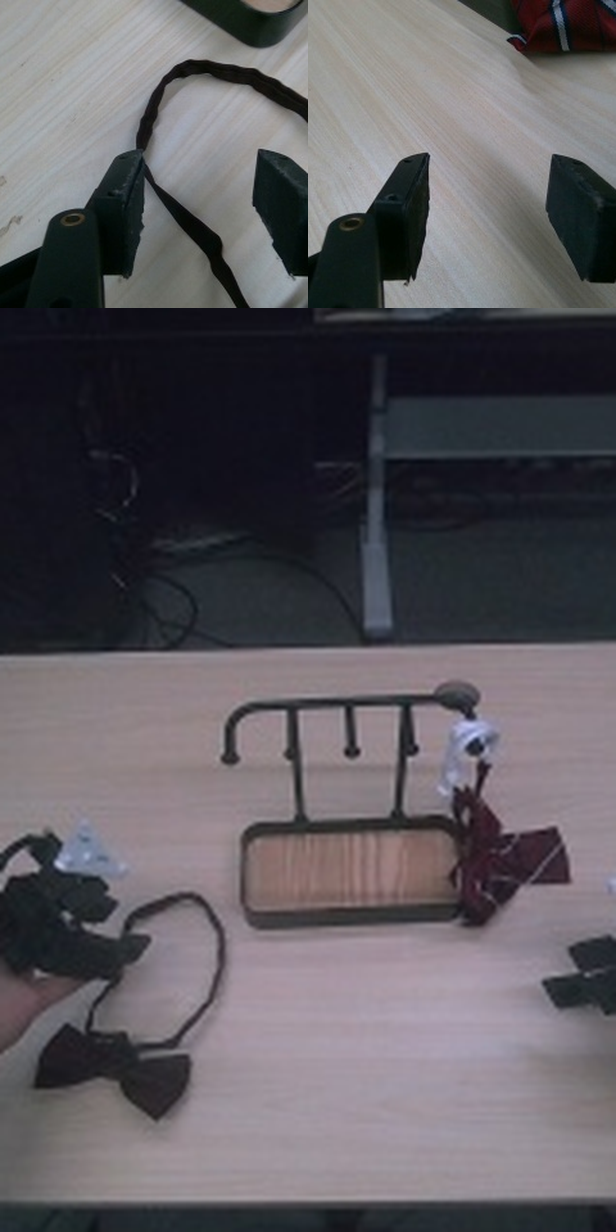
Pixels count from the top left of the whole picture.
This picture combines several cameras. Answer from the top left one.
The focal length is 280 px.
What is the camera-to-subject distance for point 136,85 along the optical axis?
7.00 inches

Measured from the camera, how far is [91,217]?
72 millimetres

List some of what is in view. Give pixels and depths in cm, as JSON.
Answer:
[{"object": "counter", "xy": [0, 97], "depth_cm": 19.1}, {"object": "tray", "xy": [250, 22], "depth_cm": 15.5}]

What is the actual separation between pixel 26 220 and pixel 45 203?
0.014 meters

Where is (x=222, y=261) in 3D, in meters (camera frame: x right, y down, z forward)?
(0.036, 0.056, 0.142)

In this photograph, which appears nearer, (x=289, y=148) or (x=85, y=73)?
(x=289, y=148)

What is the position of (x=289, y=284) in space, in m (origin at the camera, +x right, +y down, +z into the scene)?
(0.069, 0.066, 0.136)

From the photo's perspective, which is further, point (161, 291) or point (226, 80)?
point (226, 80)

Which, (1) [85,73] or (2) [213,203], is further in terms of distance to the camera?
(1) [85,73]

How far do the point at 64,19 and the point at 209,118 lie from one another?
125 millimetres

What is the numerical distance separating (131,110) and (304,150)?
0.104m

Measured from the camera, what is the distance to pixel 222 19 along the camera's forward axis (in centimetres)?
17.2

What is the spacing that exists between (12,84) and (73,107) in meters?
0.048

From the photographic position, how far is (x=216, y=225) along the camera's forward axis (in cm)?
14.9

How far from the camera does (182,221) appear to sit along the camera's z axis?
150 mm

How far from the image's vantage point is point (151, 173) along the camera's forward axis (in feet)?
0.530

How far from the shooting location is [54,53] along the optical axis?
0.194 meters

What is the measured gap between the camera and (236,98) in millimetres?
165
